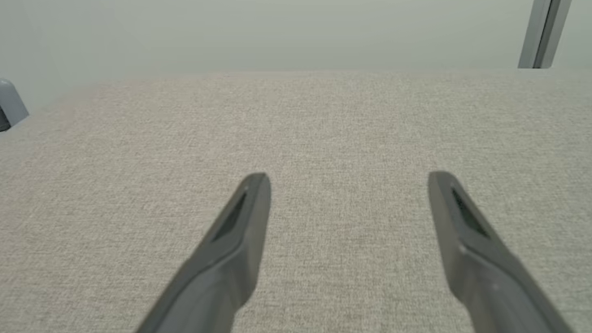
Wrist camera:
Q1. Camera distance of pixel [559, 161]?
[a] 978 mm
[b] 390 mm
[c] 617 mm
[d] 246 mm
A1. d

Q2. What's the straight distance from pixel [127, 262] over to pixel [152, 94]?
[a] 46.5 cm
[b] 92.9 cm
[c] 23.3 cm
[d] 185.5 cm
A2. c

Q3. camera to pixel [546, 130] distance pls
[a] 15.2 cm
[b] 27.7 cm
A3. b

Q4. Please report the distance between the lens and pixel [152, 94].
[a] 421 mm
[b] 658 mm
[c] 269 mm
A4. a

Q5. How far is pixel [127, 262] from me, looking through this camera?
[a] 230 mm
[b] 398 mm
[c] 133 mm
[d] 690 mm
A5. a

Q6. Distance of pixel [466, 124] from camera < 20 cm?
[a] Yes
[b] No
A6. b

